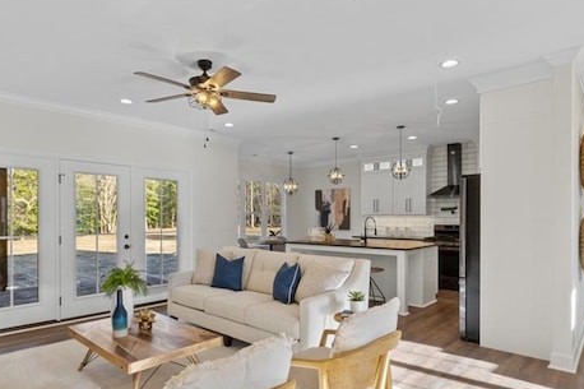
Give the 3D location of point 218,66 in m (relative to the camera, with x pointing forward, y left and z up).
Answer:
(3.65, 0.70, 1.20)

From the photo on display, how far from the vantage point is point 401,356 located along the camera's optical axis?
3690mm

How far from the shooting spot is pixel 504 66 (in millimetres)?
3806

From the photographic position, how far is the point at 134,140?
18.5 ft

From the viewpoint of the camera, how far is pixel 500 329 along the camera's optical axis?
3.90 m

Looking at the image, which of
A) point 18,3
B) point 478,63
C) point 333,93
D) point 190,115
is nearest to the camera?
point 18,3

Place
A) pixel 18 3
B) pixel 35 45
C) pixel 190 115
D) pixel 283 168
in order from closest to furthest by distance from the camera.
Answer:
pixel 18 3 < pixel 35 45 < pixel 190 115 < pixel 283 168

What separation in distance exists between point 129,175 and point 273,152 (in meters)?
3.72

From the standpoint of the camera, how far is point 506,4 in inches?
107

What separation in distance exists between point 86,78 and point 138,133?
1.78m

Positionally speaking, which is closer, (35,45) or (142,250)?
(35,45)

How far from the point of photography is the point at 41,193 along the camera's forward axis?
4653 millimetres

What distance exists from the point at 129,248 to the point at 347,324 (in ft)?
14.9

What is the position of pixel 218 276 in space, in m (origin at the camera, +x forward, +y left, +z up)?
(4.49, 0.89, -1.00)

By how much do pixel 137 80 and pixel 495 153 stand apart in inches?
150

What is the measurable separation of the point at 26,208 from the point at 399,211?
271 inches

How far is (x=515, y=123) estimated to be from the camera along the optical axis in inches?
154

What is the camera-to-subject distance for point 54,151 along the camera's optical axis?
188 inches

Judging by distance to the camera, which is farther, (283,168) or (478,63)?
(283,168)

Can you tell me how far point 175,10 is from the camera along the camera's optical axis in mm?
2694

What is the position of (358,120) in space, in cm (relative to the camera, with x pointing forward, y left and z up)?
(590, -100, 111)

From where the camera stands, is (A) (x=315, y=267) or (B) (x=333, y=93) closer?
(A) (x=315, y=267)

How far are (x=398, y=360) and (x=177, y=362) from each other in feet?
6.98
